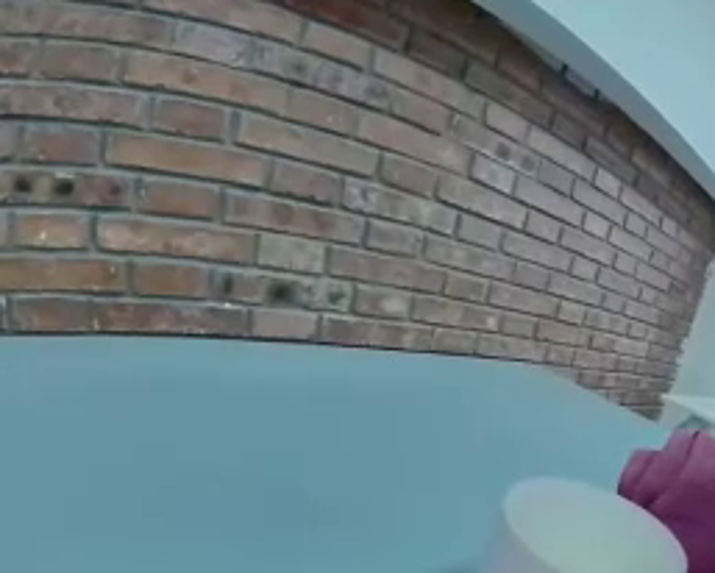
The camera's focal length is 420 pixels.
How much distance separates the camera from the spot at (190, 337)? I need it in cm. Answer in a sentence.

From the lens, the spot at (190, 337) is about 65.9 centimetres away.

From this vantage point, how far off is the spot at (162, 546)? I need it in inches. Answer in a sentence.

Along the camera's viewing axis, the spot at (162, 546) is 8.4 inches out.

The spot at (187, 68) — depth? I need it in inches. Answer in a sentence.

The spot at (187, 68) has a depth from the camera of 24.1 inches.

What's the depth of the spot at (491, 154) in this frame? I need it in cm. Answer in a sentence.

The distance from the camera to the spot at (491, 154) is 82.0 centimetres.

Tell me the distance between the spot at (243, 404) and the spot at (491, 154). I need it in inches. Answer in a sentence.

The distance of the spot at (243, 404) from the spot at (491, 154) is about 26.0 inches.

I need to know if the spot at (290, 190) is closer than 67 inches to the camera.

yes

